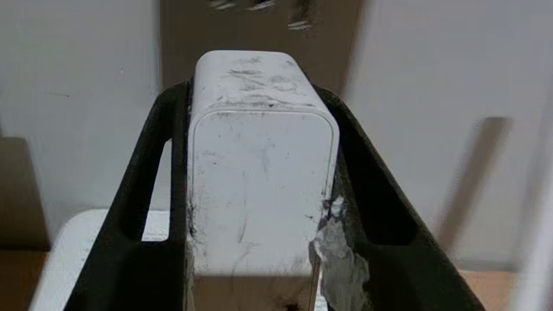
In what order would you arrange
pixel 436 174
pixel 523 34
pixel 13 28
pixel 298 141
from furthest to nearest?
pixel 436 174, pixel 523 34, pixel 13 28, pixel 298 141

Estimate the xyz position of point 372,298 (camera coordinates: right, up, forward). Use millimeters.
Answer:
(14, -22, 77)

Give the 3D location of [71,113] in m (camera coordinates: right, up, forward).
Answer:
(-0.101, 0.021, 0.223)

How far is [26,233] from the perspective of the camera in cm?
27.5

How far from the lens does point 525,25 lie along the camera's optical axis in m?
0.215

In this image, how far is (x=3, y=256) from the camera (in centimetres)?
27.5

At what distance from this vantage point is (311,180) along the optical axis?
99 millimetres

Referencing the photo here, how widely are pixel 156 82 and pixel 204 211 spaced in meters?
0.131

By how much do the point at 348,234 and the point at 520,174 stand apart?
0.701 ft

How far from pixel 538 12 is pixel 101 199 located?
0.232 metres

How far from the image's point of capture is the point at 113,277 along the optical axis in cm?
7.3

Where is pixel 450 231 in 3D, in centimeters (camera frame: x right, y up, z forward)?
(9.9, -4.3, 29.6)

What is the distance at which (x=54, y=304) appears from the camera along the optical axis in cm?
22.7

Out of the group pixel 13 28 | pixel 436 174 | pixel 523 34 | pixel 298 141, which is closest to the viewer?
pixel 298 141

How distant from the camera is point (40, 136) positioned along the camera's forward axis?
230 millimetres

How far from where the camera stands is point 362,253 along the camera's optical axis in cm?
8.3

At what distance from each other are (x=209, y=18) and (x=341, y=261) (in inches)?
5.08

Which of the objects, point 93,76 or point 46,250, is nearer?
point 93,76

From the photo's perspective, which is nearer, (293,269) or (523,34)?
(293,269)

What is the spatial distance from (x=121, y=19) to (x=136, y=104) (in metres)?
0.045

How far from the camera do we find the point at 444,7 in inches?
8.09

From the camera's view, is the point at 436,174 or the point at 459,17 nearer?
the point at 459,17
